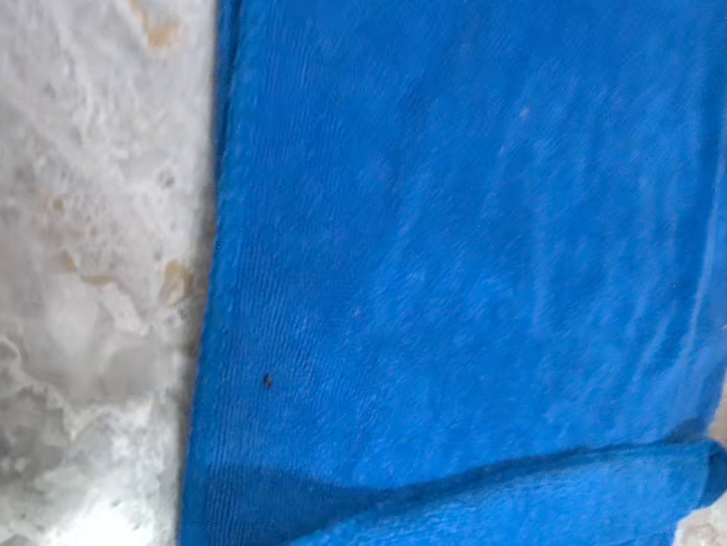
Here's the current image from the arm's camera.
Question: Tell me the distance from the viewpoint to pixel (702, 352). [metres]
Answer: 0.277 metres.

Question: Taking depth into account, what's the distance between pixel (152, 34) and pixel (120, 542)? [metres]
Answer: 0.098 metres.

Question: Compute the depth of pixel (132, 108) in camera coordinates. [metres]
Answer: 0.114 metres.

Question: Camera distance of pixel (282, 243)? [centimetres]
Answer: 13.2 centimetres.

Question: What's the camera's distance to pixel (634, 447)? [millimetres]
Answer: 246 millimetres.

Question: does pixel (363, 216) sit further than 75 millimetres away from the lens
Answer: Yes.

